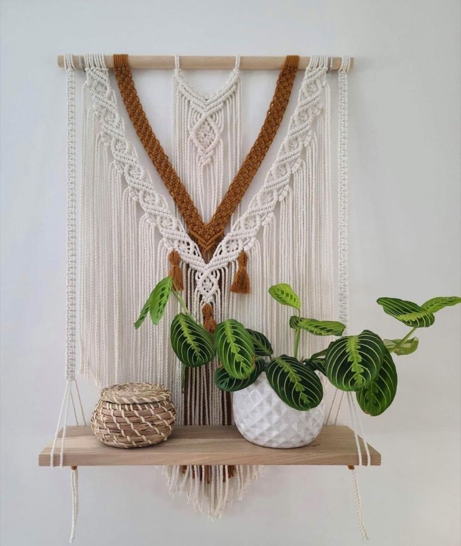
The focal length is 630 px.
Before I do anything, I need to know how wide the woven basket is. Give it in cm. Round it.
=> 12 centimetres
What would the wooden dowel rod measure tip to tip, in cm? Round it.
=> 48 centimetres
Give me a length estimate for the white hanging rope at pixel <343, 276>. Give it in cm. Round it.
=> 78 centimetres
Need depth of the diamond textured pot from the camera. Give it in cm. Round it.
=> 92 centimetres
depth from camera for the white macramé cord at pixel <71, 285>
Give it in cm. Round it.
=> 101 centimetres
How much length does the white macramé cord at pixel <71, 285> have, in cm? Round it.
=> 77 centimetres
